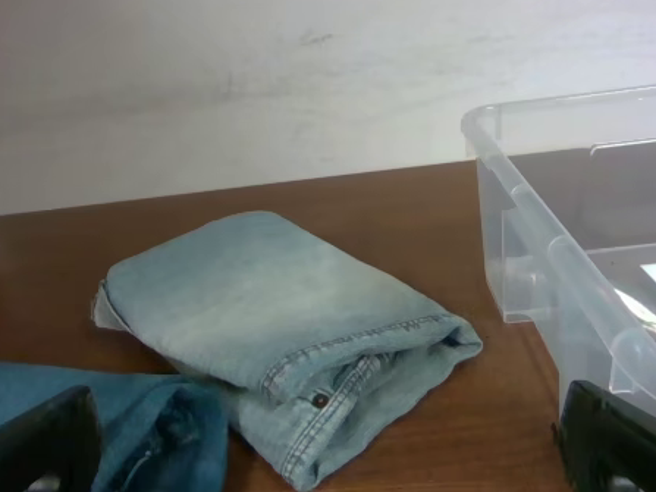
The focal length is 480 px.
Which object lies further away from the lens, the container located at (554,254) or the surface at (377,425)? In this photo, of the container located at (554,254) and the surface at (377,425), the more distant one is the surface at (377,425).
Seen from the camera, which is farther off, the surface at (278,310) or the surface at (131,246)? Of the surface at (278,310) and the surface at (131,246), the camera is farther from the surface at (131,246).
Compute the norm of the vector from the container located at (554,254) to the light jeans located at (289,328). The vector from the container located at (554,254) to the light jeans located at (289,328) has a length of 16.9cm.
